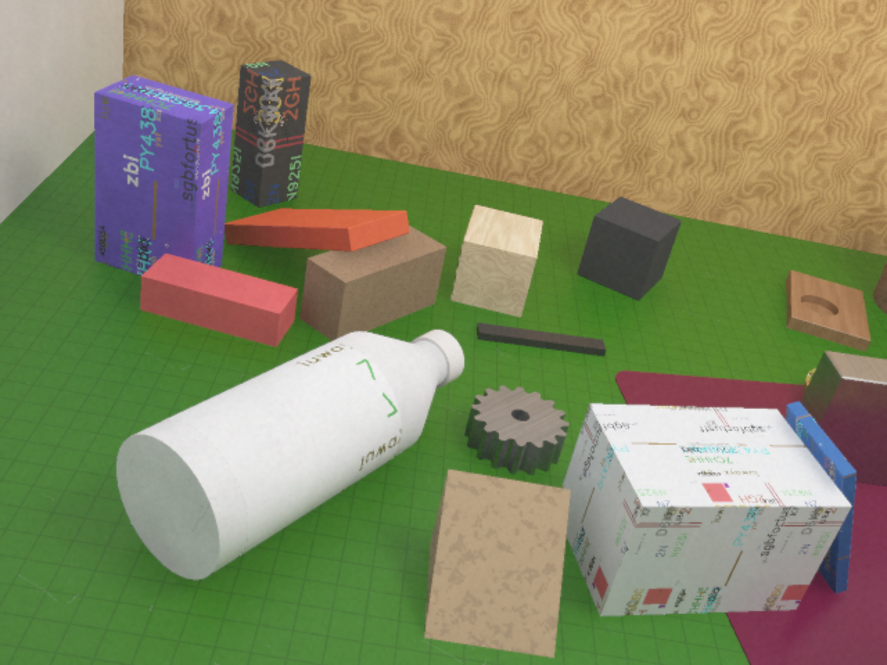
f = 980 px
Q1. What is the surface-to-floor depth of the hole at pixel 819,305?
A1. 0.6 cm.

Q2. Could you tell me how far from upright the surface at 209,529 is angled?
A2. 0°.

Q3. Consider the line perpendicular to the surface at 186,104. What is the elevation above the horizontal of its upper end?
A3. 90°.

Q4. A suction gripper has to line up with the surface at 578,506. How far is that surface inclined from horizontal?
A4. 90°.

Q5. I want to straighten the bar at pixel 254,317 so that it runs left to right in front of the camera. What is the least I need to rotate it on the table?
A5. 12°.

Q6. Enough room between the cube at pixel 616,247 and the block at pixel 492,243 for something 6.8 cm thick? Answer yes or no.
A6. No.

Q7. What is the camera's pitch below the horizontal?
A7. 31°.

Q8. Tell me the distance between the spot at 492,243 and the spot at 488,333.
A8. 6.2 cm.

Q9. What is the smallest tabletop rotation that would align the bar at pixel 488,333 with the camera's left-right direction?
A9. 3°.

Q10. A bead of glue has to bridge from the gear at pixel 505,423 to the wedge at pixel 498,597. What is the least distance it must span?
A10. 6.1 cm.

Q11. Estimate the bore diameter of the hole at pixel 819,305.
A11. 2.9 cm.

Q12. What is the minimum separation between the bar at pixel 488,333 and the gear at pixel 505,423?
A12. 7.6 cm.

